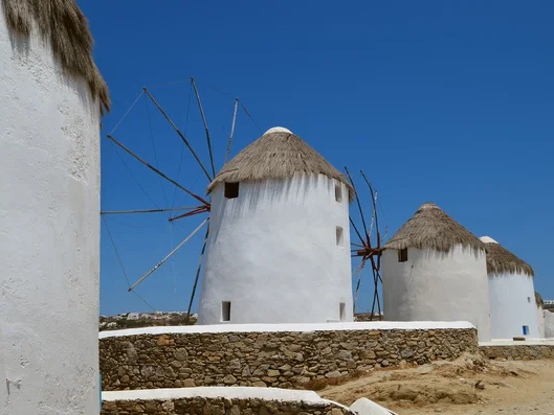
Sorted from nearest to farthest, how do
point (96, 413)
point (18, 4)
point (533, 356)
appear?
point (18, 4) < point (96, 413) < point (533, 356)

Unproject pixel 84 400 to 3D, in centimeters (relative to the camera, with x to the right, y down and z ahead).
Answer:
(-156, 157, 502)

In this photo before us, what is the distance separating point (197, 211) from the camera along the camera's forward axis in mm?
18557

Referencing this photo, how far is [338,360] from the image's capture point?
1123 centimetres

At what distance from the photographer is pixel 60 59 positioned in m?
4.83

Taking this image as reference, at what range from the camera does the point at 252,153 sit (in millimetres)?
15910

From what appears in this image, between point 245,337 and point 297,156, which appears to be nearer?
point 245,337

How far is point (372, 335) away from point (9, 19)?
897 cm

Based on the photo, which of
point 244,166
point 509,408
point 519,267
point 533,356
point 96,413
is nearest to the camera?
point 96,413

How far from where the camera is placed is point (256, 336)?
11187mm

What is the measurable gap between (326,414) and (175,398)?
2.18 meters

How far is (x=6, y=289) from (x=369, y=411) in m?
5.19

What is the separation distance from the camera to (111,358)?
12.0m

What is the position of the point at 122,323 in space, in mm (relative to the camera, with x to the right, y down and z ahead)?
(-7657, 5744, 30675)

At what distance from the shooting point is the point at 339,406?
764 cm

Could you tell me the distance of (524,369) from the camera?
46.5 ft

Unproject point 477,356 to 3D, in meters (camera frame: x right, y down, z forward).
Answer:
(4.18, 3.13, 12.86)

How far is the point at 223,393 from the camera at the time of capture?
8.50 m

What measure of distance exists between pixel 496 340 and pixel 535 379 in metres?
7.85

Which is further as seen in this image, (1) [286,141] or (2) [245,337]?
(1) [286,141]

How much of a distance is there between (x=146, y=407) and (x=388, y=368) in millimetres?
4881

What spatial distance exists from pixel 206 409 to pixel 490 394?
5473mm

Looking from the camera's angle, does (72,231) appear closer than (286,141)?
Yes
